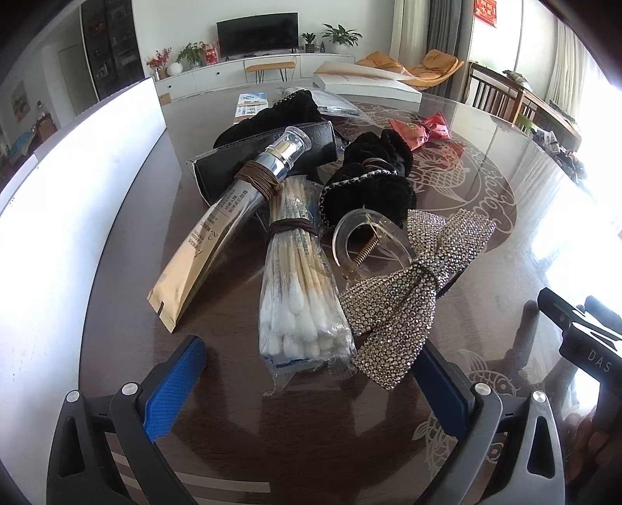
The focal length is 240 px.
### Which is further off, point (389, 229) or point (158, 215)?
point (158, 215)

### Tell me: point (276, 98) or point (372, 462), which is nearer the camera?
point (372, 462)

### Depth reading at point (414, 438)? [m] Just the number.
0.087

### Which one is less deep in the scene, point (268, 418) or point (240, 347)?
point (268, 418)

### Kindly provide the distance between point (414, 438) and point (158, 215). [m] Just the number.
0.238

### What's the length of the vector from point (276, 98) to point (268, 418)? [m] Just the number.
0.446

